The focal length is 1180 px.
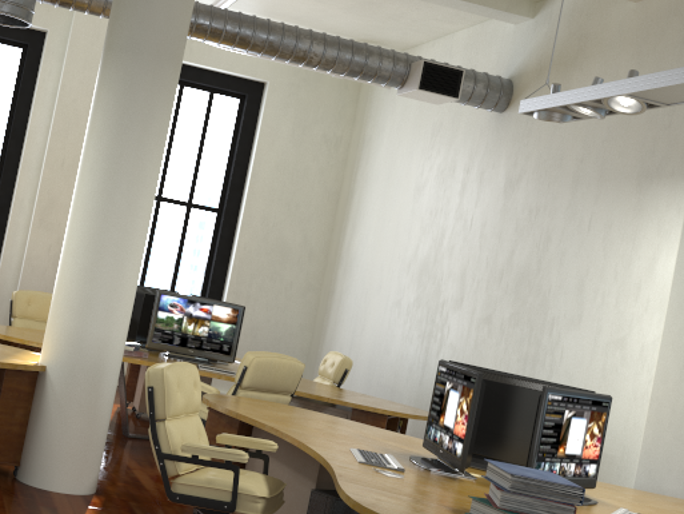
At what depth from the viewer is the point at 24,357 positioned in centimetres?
749

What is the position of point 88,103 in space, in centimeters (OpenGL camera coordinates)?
(-293, 178, -1343)

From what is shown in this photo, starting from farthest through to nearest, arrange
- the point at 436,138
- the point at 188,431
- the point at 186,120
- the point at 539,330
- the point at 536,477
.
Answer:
the point at 186,120
the point at 436,138
the point at 539,330
the point at 188,431
the point at 536,477

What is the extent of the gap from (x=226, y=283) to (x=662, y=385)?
716 cm

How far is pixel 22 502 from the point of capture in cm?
666

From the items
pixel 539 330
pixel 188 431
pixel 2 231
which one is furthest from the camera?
pixel 2 231

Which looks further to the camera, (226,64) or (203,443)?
(226,64)

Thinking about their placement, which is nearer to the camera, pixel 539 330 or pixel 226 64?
pixel 539 330

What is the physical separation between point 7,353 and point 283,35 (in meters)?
4.03

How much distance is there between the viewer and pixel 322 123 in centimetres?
1464

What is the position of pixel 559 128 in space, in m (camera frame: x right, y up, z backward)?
(1.74, 1.05, -9.98)

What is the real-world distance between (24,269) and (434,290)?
4778 millimetres

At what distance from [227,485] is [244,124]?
9144 millimetres

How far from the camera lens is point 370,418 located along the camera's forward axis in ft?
31.3

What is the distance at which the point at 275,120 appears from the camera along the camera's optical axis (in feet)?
47.4

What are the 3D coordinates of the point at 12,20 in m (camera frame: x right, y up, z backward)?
(-2.61, 1.88, -9.11)

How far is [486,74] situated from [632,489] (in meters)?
4.57

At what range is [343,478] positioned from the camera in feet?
17.3

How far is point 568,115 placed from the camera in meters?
7.50

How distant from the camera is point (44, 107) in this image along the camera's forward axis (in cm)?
1349

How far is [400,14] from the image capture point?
12009 millimetres

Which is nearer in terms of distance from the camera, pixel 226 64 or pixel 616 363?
pixel 616 363

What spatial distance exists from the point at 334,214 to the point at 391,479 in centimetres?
928
